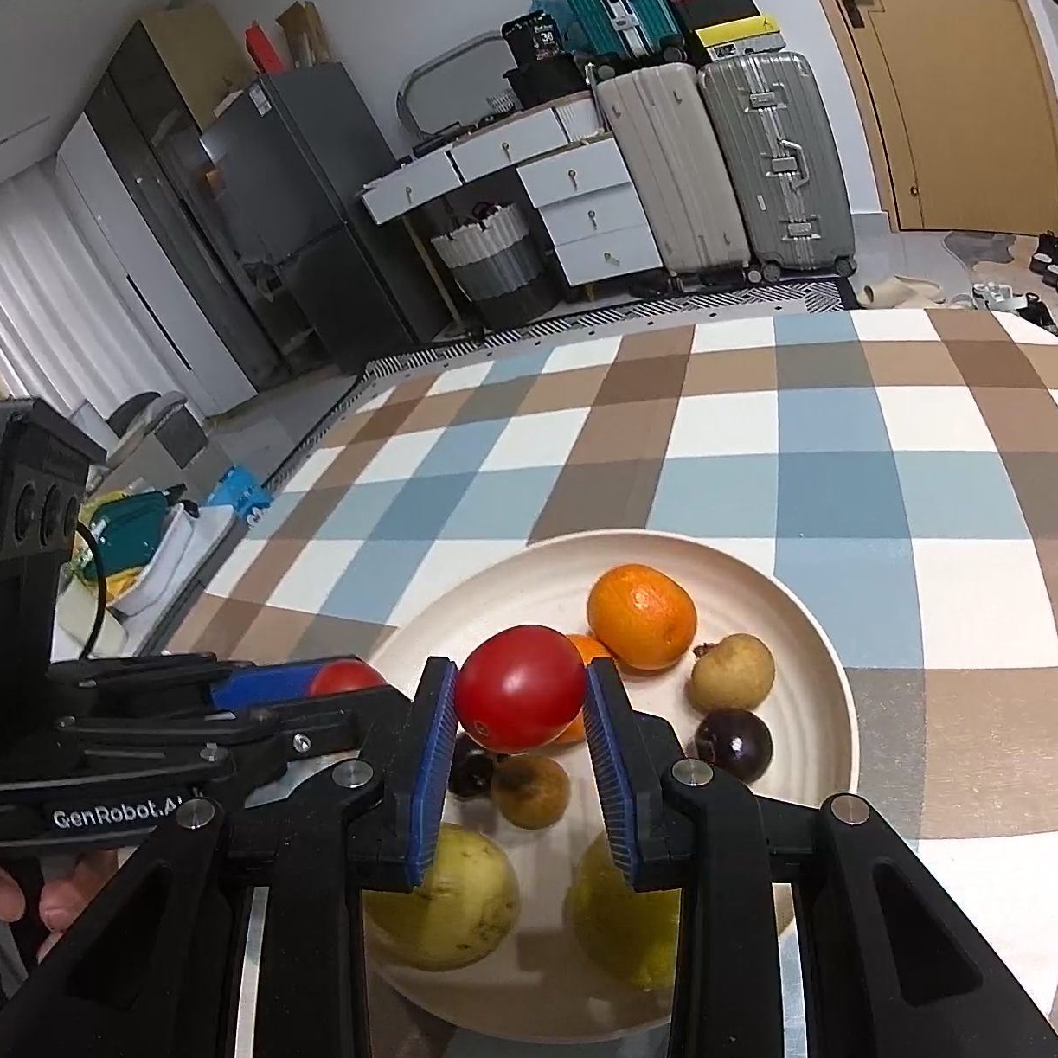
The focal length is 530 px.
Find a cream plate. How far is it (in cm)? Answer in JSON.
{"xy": [535, 990], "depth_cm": 12.5}
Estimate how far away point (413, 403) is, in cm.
50.5
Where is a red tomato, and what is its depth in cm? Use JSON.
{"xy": [520, 685], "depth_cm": 11.0}
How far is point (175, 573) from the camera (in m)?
0.716
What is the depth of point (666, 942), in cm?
9.7
